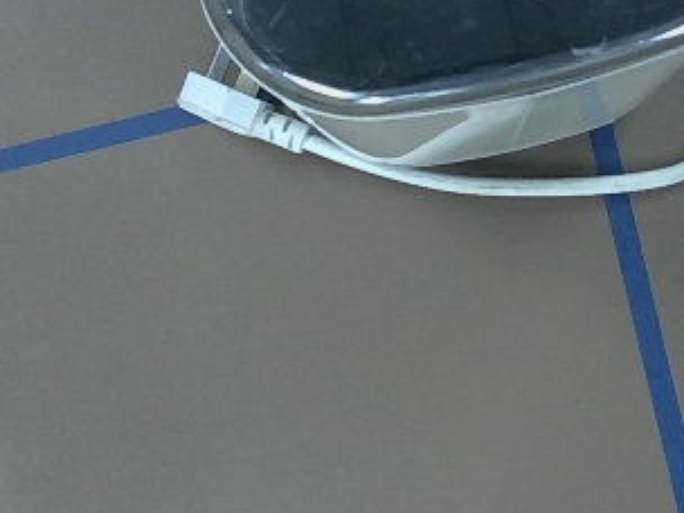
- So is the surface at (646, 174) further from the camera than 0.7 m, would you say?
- no
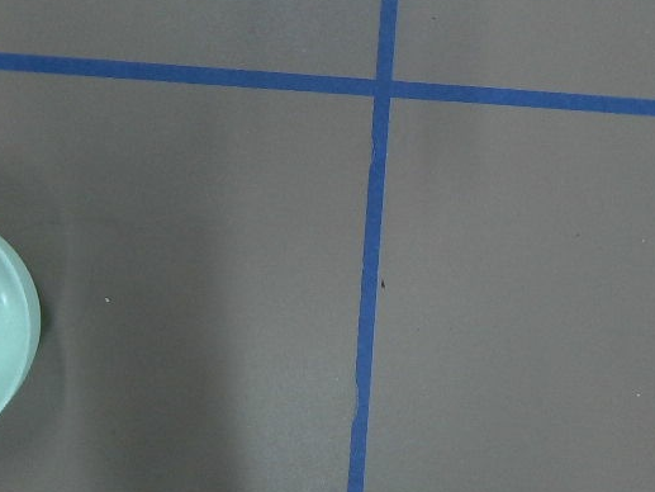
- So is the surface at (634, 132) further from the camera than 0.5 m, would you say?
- no
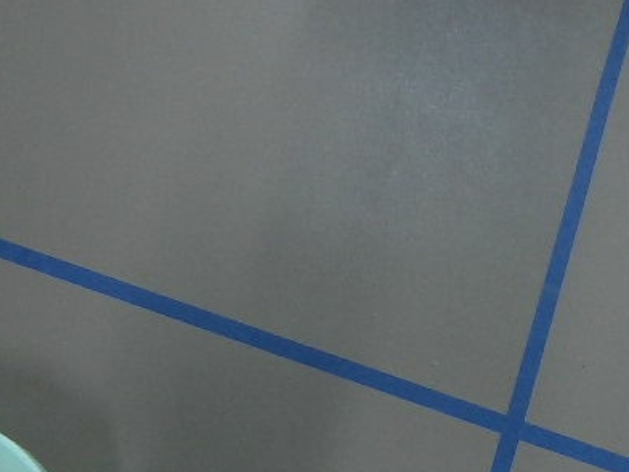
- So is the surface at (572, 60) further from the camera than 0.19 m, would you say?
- yes
